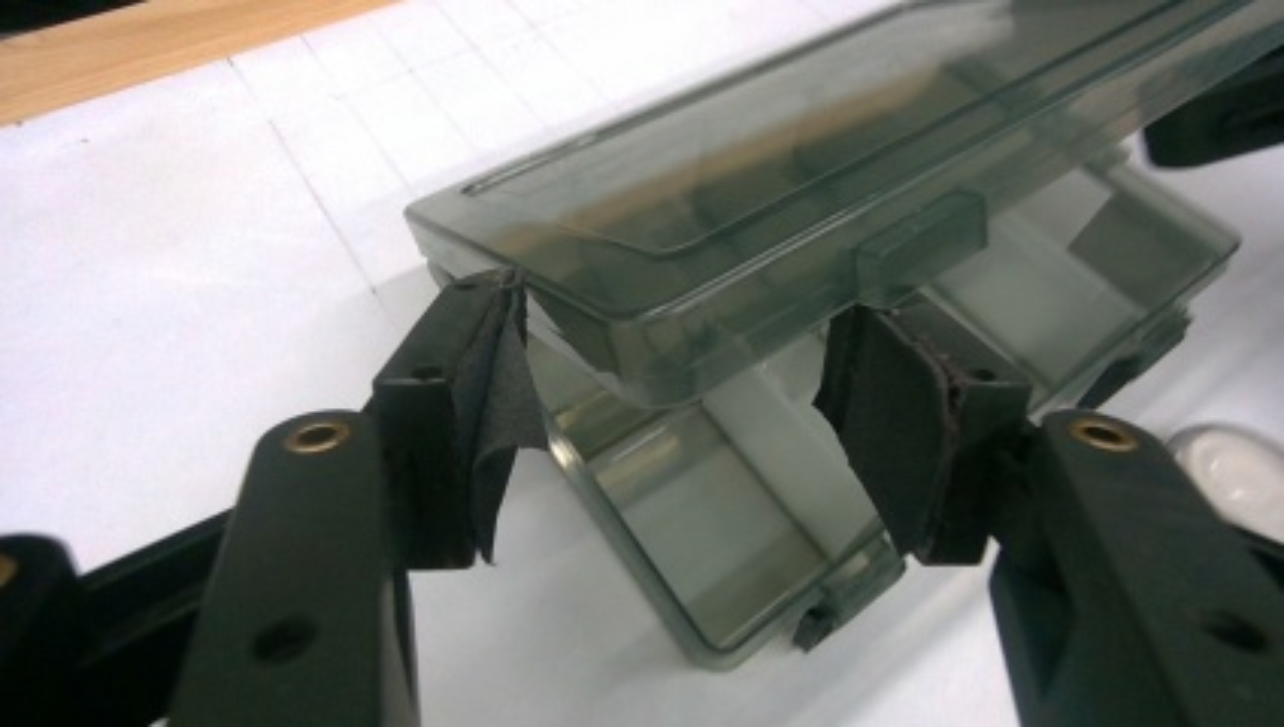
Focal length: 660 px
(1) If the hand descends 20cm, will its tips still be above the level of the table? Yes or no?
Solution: No
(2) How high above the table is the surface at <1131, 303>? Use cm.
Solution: Its height is 4.2cm.
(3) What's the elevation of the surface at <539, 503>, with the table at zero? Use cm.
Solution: Its height is 0.0cm.
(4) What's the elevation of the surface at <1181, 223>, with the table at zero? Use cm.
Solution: It's 3.9cm up.
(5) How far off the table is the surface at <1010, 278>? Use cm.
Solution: It's 2.7cm up.
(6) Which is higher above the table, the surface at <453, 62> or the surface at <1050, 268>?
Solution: The surface at <1050, 268> is higher.
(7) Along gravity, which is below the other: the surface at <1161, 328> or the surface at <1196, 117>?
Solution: It's the surface at <1161, 328>.
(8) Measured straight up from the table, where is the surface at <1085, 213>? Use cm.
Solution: Its height is 2.6cm.
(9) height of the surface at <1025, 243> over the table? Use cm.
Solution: It's 3.9cm up.
